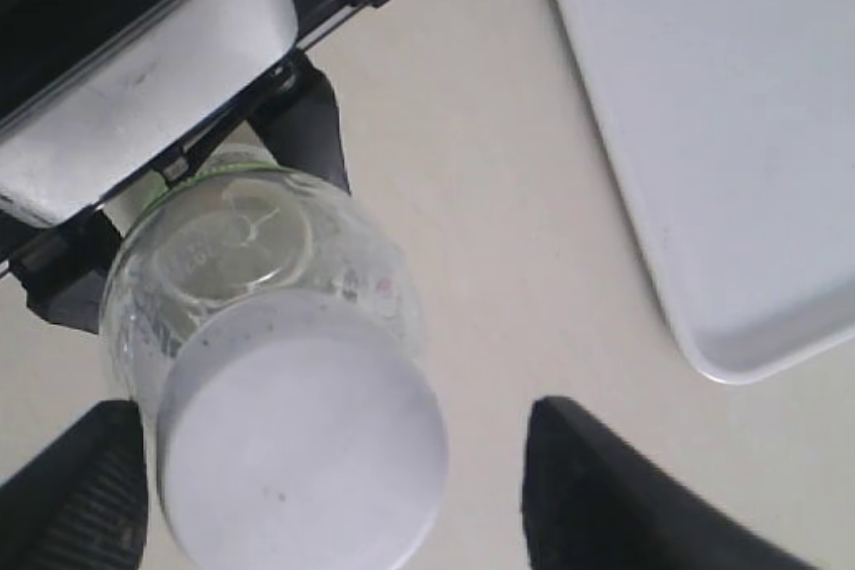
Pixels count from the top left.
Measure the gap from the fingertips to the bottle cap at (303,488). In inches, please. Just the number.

0.6

